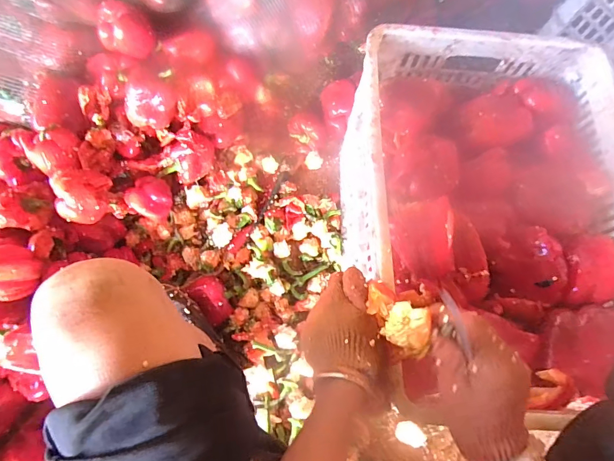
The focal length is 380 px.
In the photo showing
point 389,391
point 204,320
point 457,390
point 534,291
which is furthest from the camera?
point 204,320

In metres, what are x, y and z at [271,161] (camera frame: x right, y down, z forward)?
(-0.069, -0.134, 0.740)

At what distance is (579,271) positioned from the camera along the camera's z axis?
20.14 inches

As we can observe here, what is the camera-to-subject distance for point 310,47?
2.317 feet

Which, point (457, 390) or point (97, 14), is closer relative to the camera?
point (457, 390)

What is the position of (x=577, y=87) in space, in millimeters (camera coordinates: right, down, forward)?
(408, -217, 584)

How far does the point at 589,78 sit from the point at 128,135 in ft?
2.486

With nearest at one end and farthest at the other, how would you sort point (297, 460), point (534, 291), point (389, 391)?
point (297, 460)
point (389, 391)
point (534, 291)

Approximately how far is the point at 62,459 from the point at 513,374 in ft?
1.070

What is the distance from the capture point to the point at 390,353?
1.262 feet

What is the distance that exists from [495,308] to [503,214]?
12.6 cm

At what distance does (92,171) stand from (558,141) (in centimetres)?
74.1

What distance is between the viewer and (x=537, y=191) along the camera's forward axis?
1.792 ft

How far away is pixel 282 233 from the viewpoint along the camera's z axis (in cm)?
70.6

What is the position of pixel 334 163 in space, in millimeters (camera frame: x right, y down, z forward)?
(55, -139, 787)

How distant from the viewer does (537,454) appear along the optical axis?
1.061 ft

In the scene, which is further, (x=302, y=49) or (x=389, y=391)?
(x=302, y=49)

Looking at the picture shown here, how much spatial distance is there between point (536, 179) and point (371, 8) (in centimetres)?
39.9

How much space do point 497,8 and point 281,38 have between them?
53.5 cm

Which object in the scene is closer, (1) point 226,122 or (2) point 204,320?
(2) point 204,320

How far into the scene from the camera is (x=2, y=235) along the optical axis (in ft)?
2.139

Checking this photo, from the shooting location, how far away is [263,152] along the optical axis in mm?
757

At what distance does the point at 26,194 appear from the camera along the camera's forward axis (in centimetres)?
64.4
